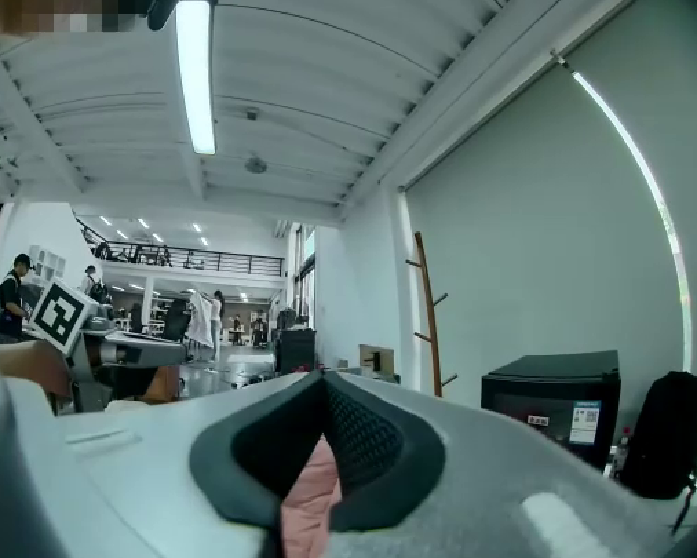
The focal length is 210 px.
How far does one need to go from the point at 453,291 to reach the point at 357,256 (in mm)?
1259

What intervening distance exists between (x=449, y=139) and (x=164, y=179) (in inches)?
121.64

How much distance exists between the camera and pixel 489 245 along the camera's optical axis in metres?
1.22

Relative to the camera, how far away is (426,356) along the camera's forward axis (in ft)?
5.36

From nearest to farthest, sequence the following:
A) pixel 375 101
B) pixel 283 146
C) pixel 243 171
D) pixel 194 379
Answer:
pixel 375 101, pixel 283 146, pixel 243 171, pixel 194 379

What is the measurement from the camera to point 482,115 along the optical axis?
3.705 ft

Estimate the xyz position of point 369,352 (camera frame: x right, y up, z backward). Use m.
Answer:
(0.216, -0.714, -1.990)

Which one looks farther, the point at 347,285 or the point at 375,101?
the point at 347,285

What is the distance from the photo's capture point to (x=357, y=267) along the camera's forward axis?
244.6 cm

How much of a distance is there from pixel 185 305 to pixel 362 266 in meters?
2.23

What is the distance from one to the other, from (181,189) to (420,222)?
2.83m

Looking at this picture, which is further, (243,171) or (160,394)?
(243,171)

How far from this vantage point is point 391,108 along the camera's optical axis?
4.722ft

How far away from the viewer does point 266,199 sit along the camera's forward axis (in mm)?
2488

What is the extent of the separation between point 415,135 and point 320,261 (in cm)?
259.2

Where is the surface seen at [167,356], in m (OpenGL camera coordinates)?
(-0.208, -0.093, -0.182)

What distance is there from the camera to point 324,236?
3.57m

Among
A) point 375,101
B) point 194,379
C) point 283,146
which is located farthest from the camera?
point 194,379

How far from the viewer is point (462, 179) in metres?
1.40

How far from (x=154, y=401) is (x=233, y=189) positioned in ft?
8.56

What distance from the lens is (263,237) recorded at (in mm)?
4333

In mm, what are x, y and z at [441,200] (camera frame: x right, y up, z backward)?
(775, 636, -1597)

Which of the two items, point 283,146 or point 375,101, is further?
point 283,146
